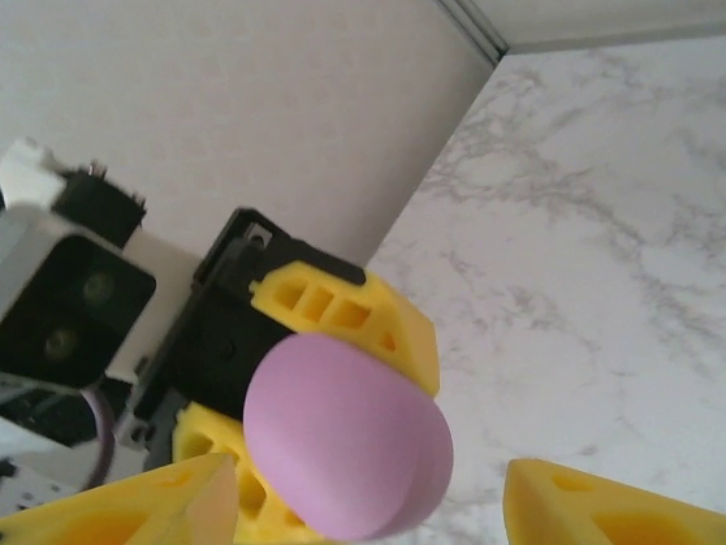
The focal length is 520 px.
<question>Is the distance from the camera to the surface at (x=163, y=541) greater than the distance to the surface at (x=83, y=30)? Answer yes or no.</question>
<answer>No.</answer>
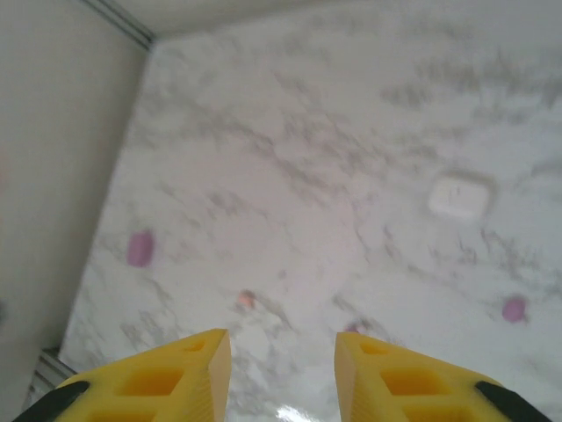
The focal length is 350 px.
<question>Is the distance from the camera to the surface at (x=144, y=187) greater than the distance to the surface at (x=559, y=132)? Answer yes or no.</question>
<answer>Yes.</answer>
